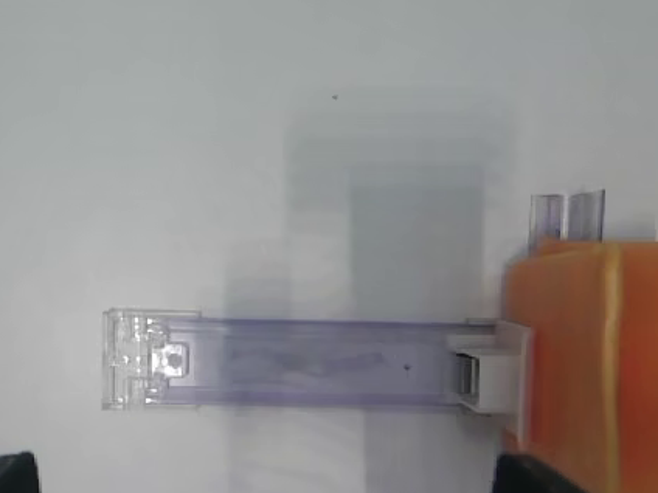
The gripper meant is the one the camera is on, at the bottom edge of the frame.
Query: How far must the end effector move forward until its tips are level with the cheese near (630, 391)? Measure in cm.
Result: 8.3 cm
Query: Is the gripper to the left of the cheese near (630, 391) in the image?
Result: yes
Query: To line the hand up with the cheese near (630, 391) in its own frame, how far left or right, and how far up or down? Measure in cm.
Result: right: 10.1 cm / down: 2.7 cm
